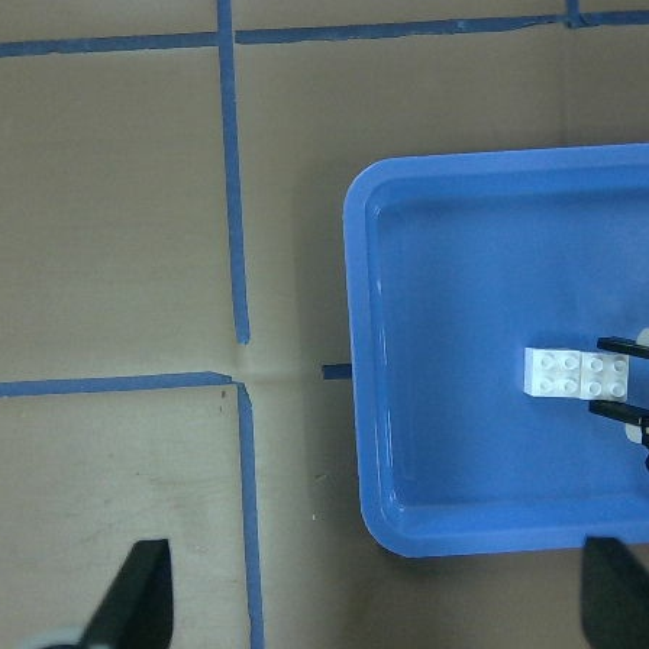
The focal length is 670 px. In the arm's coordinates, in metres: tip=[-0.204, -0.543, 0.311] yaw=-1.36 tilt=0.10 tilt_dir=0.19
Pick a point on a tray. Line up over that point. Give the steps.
Tray: at (487, 257)
Going straight down, the gripper lands at: (345, 383)
Error right in the picture ≈ 0.101 m
Error up in the picture ≈ 0.089 m
Picture right, in the arm's axes = (cos(yaw), sin(yaw)) = (cos(-1.36), sin(-1.36)) = (0.209, -0.978)
Picture up, in the arm's axes = (-sin(yaw), cos(yaw)) = (0.978, 0.209)
Move = error right * picture right + error up * picture up = 0.101 * (0.209, -0.978) + 0.089 * (0.978, 0.209) = (0.108, -0.080) m
New position = tip + move = (-0.204, -0.543) + (0.108, -0.080) = (-0.096, -0.623) m
Distance to move = sqrt(0.108^2 + (-0.080)^2) = 0.134 m
Lined up before the move (within 0.02 m)? 0.134 >= 0.02, so no
